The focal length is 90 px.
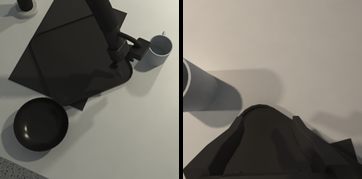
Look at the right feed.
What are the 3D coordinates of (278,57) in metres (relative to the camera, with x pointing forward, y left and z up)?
(0.226, -0.014, 0.076)

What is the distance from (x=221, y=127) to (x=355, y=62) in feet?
1.163

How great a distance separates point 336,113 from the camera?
0.218 metres

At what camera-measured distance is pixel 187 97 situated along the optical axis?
122 mm

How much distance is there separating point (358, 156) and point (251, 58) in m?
0.323

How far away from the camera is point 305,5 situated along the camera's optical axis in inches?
10.42

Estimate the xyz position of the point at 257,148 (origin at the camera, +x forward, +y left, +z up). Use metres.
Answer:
(0.181, 0.029, -0.115)

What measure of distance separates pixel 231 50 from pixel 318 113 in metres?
0.246

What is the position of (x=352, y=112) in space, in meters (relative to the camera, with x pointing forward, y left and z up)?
(0.223, -0.187, -0.054)

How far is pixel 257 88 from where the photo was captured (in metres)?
0.207

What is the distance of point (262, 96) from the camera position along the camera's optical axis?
0.205 meters

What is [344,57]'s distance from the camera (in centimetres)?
24.8

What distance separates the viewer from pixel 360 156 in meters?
0.206

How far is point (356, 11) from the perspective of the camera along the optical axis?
28.2 centimetres

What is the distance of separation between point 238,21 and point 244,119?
23.5 cm

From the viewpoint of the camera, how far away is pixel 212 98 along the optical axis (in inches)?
7.07
